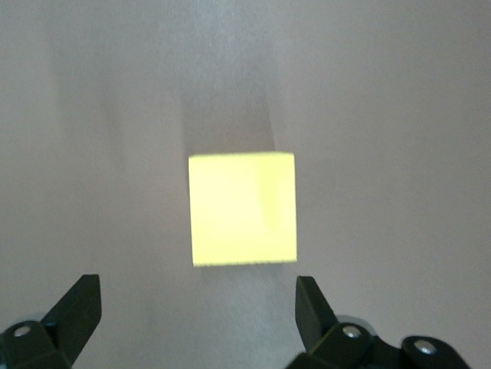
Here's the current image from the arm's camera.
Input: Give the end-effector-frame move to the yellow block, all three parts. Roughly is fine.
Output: right 2 centimetres, up 5 centimetres, forward 3 centimetres
